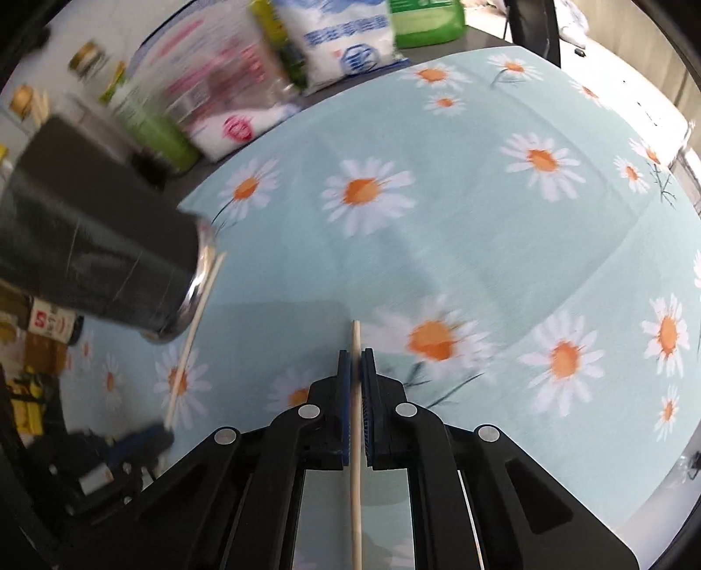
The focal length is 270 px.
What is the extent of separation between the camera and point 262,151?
0.675 feet

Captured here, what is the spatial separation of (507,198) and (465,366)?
4.02 inches

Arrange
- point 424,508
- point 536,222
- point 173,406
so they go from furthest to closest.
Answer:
point 173,406 → point 536,222 → point 424,508

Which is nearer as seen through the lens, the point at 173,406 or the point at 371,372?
the point at 371,372

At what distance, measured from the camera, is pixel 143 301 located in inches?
5.41

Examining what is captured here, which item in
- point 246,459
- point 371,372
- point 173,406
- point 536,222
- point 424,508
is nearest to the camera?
point 424,508

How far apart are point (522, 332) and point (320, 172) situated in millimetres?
164

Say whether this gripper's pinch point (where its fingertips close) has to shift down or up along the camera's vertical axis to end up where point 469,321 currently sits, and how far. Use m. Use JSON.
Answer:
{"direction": "up", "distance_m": 0.022}

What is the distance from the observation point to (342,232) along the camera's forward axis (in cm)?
15.9

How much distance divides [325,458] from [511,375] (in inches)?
3.86

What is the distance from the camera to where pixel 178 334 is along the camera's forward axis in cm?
17.2

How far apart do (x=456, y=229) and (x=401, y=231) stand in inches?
1.26

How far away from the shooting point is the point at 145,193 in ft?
0.43

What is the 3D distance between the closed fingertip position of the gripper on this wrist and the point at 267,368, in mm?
52

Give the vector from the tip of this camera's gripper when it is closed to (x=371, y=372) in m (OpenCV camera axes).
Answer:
(0.007, -0.005, -0.028)

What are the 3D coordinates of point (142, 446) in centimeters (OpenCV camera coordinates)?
(-14.5, 10.8, 12.2)

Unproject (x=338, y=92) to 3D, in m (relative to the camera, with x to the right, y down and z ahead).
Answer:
(-0.011, -0.191, 0.207)

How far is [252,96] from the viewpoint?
0.18 metres

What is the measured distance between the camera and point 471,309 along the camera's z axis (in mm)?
126

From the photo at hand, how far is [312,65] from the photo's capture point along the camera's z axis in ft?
0.62

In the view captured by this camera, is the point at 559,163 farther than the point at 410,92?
No

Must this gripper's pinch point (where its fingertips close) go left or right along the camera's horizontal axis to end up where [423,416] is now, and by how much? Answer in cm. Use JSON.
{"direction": "right", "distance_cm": 2.1}

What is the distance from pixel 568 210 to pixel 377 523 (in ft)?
0.70

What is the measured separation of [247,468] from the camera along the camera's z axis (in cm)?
6.1

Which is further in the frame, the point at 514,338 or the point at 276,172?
the point at 276,172

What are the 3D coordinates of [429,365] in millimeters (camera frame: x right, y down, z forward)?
(39, 36, 125)
